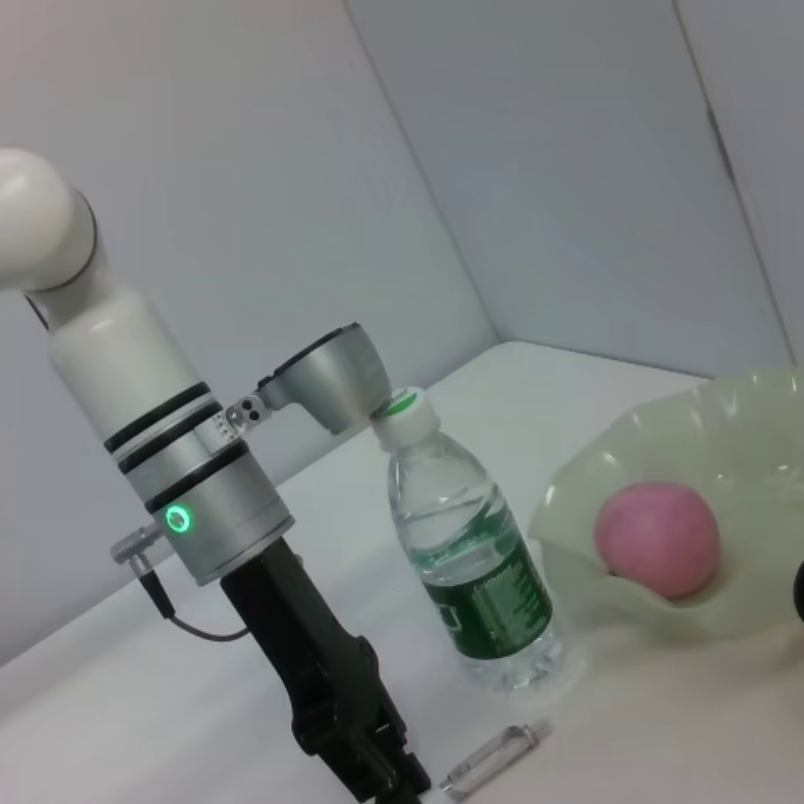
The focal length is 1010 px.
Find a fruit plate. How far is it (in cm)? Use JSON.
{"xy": [774, 448], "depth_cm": 60.5}
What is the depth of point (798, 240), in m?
0.604
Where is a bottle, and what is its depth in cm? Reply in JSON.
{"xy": [454, 523], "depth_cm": 52.0}
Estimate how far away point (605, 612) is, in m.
0.580
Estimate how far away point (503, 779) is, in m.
0.504
